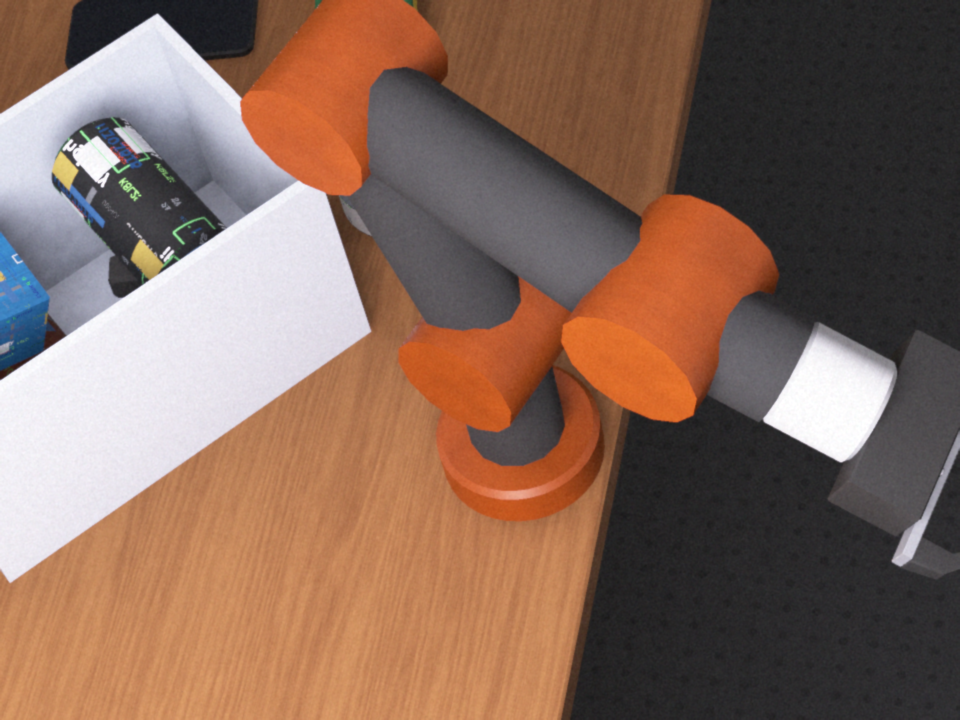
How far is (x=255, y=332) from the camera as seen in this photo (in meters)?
1.643

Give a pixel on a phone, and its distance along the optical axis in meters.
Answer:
(188, 18), 1.912 meters

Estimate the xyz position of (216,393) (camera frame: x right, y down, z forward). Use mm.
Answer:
(-177, 22, 1658)

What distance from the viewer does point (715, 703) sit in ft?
7.279

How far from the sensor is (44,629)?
63.94 inches

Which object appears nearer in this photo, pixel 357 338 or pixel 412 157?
pixel 412 157

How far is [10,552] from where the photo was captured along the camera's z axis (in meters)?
1.629

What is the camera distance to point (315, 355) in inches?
66.92

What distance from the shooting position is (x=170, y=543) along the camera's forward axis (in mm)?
1647

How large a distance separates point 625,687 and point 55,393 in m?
0.839

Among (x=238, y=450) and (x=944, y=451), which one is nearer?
(x=944, y=451)

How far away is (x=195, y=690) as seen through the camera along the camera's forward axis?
1.580 m

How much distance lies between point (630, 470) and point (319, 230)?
819 millimetres

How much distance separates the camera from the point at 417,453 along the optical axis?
1657mm

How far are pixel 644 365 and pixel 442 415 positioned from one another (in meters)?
0.363

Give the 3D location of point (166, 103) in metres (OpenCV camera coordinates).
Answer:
(-0.220, -0.180, 1.740)

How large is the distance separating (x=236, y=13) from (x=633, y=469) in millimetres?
684

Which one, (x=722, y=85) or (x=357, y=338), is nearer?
(x=357, y=338)
